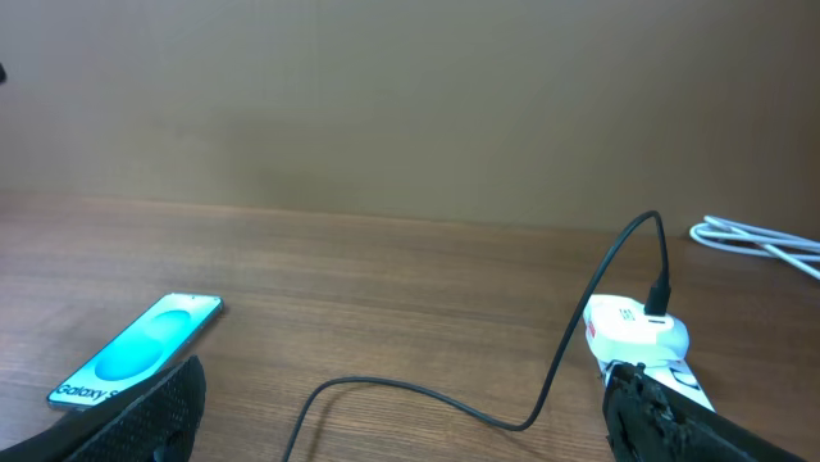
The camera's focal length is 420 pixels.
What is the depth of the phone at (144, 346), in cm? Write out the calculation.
Real size ≈ 14.2 cm
Endpoints: (75, 406), (204, 295)
Size in the image = √((204 - 75)² + (406 - 295)²) = 170 px
Distance = focal length · real size / size in the image = 420 · 14.2 / 170 = 35.1 cm
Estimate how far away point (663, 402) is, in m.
0.075
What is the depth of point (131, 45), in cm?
59.8
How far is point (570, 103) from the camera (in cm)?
54.7
